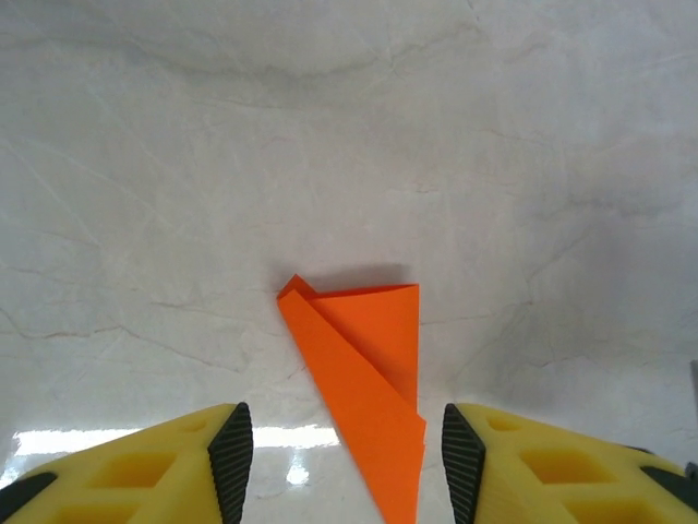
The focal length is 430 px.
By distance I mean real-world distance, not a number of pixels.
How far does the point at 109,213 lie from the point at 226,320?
0.071 meters

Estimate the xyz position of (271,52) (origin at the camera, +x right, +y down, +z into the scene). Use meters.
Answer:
(-0.034, -0.100, 0.203)

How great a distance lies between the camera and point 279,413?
0.752 feet

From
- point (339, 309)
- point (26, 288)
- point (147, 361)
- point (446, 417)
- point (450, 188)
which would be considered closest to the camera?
point (446, 417)

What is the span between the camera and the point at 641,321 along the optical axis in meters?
0.378

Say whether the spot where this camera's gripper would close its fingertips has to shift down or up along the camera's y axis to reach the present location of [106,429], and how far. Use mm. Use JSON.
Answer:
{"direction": "down", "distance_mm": 40}

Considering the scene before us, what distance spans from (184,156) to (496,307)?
8.59 inches

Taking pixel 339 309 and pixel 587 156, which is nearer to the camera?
pixel 339 309

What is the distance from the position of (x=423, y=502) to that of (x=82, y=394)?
0.222 meters

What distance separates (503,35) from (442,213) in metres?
0.119

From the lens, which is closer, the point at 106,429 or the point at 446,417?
the point at 446,417

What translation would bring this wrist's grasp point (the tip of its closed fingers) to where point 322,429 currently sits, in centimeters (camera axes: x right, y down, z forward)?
(-1.2, 5.9, 15.0)

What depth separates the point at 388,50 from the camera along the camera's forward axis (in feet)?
0.758

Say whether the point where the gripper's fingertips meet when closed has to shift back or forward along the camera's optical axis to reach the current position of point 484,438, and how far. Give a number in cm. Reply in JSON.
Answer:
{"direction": "back", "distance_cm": 2.1}

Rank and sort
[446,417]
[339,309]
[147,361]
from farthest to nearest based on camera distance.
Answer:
[339,309], [147,361], [446,417]

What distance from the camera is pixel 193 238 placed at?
0.650 feet

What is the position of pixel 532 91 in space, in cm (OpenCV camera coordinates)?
(12.6, -11.5, 28.3)

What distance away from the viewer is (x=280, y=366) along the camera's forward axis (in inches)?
8.90

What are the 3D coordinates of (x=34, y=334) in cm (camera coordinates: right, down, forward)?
(-12.7, 2.9, 17.4)

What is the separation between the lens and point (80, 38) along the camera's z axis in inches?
6.65

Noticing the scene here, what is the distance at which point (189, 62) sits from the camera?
0.616ft

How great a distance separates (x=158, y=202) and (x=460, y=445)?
0.532 feet

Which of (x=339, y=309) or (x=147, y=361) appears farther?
(x=339, y=309)

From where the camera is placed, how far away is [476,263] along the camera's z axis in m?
0.280

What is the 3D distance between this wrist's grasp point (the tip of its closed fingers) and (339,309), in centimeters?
13.0

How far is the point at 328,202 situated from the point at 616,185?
0.252m

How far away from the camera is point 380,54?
0.229 metres
